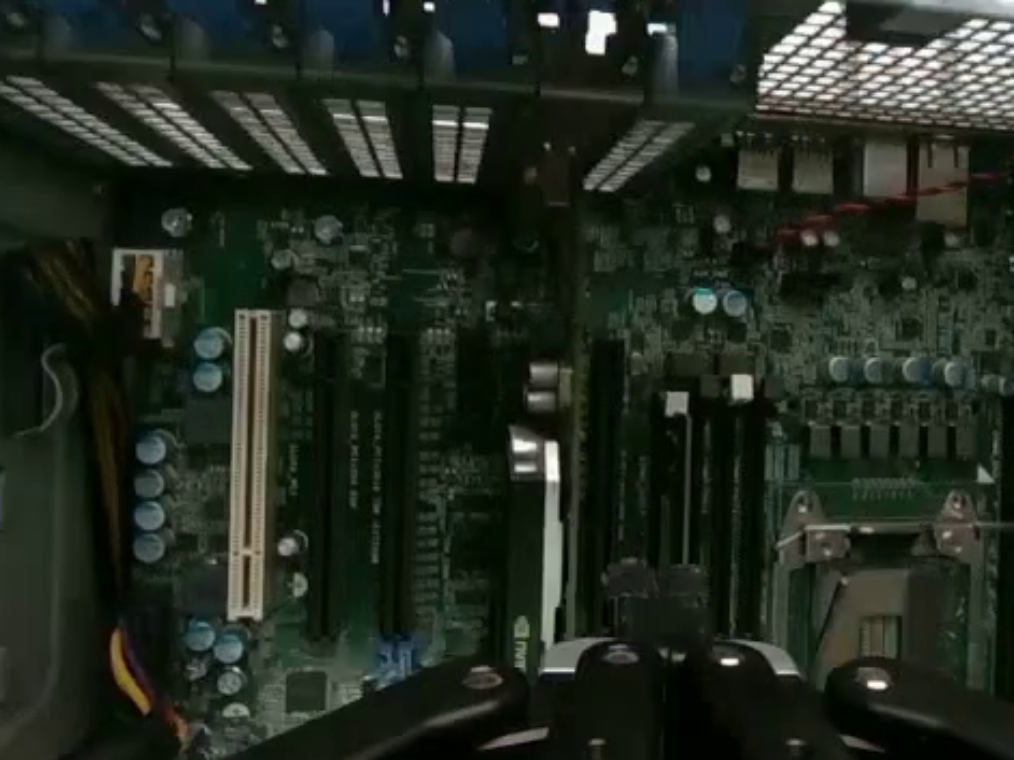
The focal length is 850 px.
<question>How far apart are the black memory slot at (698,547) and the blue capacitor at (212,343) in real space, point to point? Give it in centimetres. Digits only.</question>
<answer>15.8</answer>
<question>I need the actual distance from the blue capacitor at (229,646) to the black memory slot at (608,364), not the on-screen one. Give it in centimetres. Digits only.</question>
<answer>13.6</answer>
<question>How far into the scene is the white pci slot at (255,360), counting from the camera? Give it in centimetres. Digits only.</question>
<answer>23.4</answer>
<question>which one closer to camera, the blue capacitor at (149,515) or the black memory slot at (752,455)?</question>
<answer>blue capacitor</answer>
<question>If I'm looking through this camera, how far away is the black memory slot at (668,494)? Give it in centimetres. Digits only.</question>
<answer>26.7</answer>
